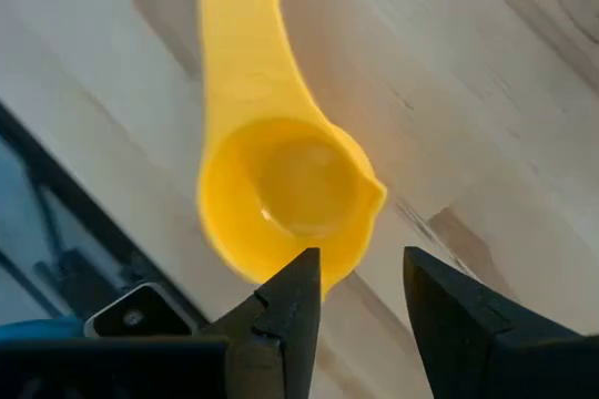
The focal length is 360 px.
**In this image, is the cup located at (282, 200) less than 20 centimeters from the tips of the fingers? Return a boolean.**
True

